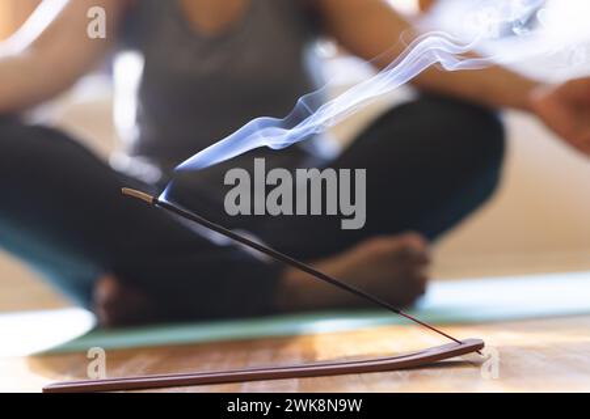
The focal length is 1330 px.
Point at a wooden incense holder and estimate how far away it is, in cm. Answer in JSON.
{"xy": [275, 369], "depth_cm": 71.1}
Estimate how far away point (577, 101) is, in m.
0.941
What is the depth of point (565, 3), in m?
0.906
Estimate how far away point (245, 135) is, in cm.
74.7
